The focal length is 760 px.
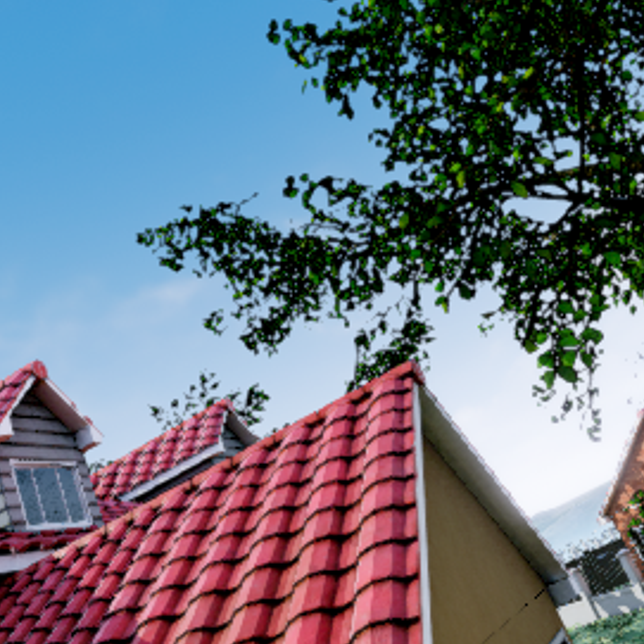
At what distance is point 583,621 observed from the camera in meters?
33.3

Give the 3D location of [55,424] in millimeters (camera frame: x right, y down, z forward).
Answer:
(-4425, 1734, 12481)

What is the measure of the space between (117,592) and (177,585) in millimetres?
933

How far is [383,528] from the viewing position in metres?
5.38

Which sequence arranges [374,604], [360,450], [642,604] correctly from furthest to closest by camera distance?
[642,604], [360,450], [374,604]

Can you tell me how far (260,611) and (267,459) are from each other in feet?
8.37

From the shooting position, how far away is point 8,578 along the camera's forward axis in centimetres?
926

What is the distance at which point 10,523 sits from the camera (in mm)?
10586

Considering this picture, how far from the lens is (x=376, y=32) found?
7642 millimetres

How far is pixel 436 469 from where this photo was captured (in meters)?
7.88

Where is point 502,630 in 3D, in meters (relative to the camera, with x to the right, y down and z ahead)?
(1.66, 2.88, 7.02)

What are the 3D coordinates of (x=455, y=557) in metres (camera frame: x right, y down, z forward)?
(1.20, 2.15, 6.88)

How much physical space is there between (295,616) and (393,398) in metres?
2.66

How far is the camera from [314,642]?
4739 mm

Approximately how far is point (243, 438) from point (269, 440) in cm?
1002

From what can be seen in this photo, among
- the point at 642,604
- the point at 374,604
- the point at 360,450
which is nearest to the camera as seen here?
the point at 374,604

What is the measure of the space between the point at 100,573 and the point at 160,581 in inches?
56.8

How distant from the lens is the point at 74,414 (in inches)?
495

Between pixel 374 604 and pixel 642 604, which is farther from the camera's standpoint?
pixel 642 604

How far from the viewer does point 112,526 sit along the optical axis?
8.76m

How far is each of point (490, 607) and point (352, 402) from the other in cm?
234
